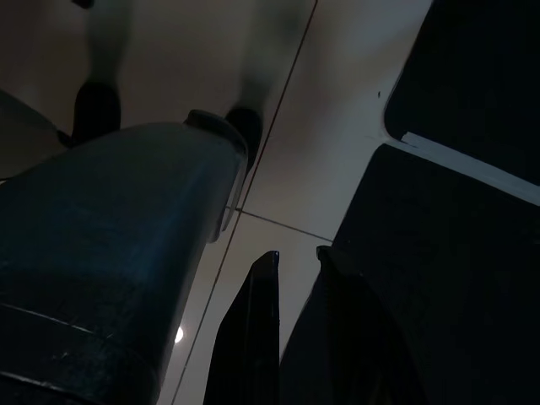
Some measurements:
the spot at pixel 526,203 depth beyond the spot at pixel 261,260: 19 in
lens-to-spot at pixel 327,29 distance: 21 in
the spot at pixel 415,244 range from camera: 24 in
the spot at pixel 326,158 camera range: 23 in
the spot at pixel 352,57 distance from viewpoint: 21 in
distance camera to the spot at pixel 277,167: 23 in
